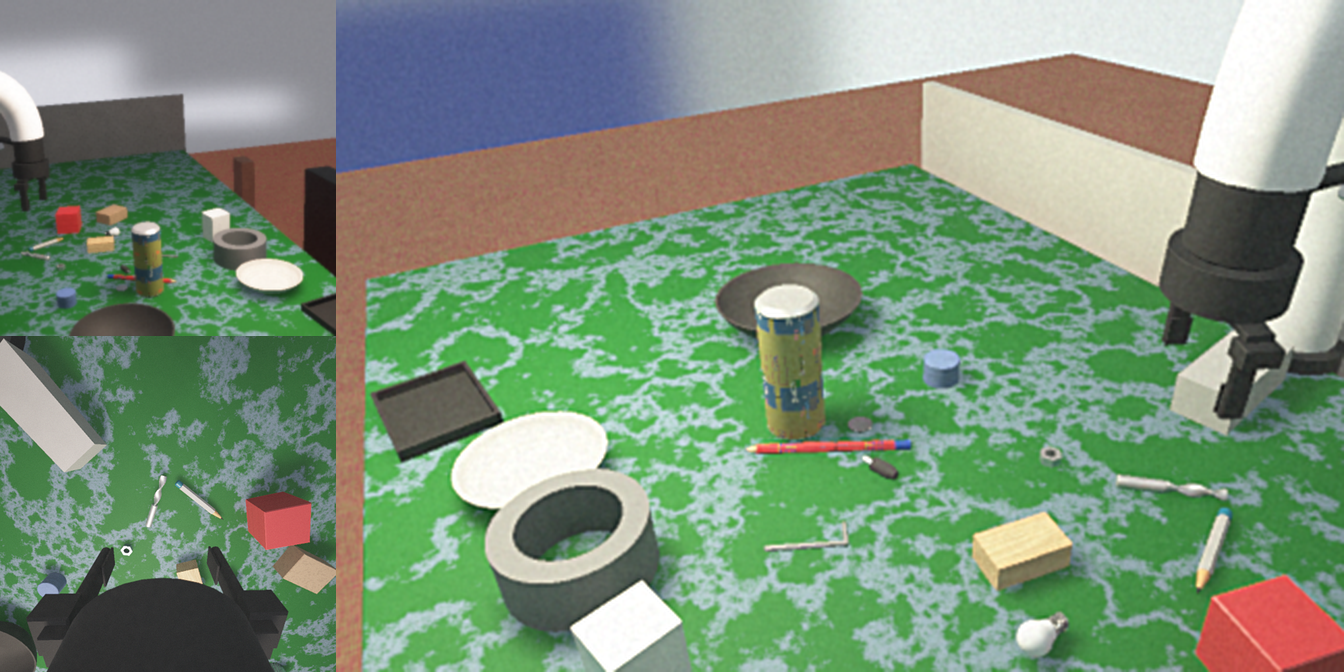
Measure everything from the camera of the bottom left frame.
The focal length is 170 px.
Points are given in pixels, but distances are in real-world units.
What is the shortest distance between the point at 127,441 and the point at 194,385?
109 mm

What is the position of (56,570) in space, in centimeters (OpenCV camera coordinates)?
(-19.5, 11.7, 29.5)

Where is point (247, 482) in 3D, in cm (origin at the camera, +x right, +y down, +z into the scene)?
(11.5, -3.1, 24.1)

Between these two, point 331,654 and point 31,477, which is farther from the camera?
point 331,654

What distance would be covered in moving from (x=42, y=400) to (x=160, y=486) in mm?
161

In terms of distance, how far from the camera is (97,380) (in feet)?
0.669

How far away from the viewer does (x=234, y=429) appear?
219 mm

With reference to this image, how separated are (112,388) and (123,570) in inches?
10.77

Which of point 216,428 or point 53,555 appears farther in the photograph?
point 53,555

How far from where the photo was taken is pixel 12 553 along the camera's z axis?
28.6 centimetres

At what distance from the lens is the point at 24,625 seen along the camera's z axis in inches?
13.42

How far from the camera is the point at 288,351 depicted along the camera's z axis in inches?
7.55

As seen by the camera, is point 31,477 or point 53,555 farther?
point 53,555

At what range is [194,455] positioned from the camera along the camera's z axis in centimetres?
23.0

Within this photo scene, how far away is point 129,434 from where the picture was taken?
0.223 meters

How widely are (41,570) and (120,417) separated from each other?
29.5 centimetres

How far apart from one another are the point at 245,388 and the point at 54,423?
0.748 ft

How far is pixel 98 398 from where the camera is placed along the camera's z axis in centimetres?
21.0

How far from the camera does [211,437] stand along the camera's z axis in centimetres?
22.2

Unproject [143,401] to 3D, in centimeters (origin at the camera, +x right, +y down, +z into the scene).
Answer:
(-3.0, -12.9, 21.1)

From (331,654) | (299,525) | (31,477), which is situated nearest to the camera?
(299,525)

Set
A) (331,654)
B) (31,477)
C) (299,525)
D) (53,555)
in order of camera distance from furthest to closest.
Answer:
(331,654), (53,555), (31,477), (299,525)

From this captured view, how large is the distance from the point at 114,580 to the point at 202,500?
21.4 centimetres
